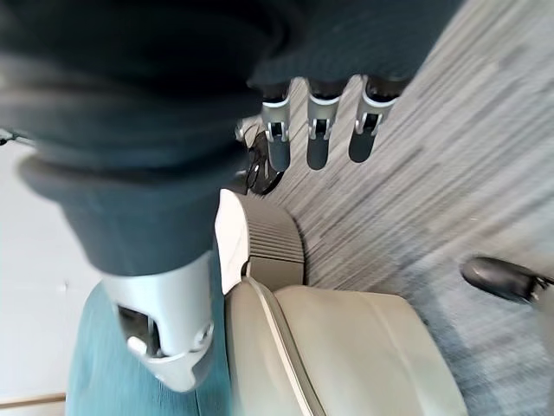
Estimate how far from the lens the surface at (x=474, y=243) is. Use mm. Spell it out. five hundred forty-five millimetres
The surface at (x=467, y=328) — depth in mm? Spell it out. five hundred thirty millimetres
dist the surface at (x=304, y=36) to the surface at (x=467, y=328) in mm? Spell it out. six hundred fifty-seven millimetres
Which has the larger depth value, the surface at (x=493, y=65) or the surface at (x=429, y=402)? the surface at (x=493, y=65)
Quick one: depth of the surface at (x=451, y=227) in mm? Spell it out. five hundred eighty-two millimetres
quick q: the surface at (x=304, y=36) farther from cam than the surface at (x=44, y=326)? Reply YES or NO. NO
